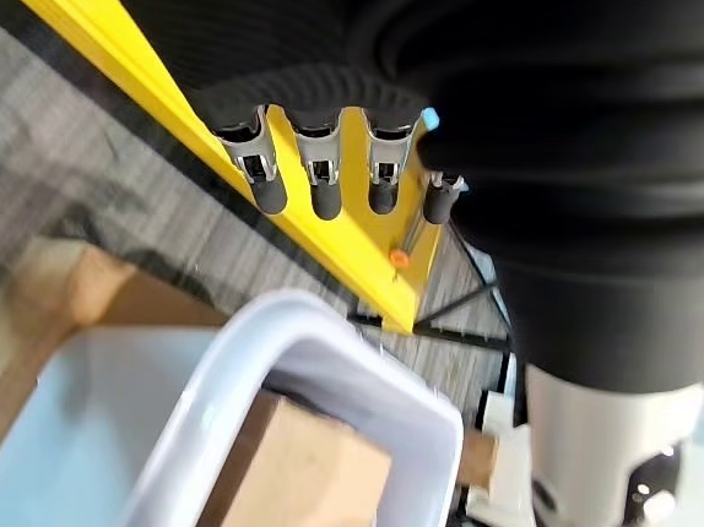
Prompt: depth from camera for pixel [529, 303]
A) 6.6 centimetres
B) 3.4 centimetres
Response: A

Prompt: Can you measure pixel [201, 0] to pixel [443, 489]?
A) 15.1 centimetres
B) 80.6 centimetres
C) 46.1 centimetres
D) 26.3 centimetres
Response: C

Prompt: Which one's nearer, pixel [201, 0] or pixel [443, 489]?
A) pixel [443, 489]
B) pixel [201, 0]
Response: B

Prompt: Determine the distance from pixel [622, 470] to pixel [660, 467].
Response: 0.7 centimetres

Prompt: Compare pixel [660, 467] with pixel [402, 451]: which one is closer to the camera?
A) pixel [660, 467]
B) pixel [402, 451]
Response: A

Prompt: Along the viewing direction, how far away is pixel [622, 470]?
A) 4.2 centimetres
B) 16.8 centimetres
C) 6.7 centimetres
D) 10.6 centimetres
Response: C

